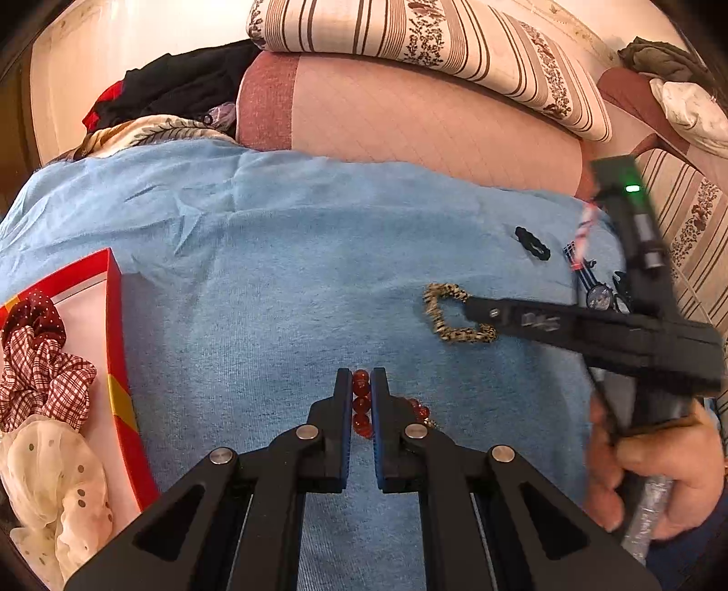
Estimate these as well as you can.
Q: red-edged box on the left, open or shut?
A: open, scrunchies visible inside
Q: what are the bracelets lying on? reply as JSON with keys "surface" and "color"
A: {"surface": "cloth", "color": "blue"}
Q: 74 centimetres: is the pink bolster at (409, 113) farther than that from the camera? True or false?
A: false
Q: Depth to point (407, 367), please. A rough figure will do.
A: 18 centimetres
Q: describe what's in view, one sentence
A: A black gripper points at a red beaded bracelet on a blue cloth while a hand at right holds another black device by a brown patterned band, with scrunchies in a red-edged box at left and cushions behind.
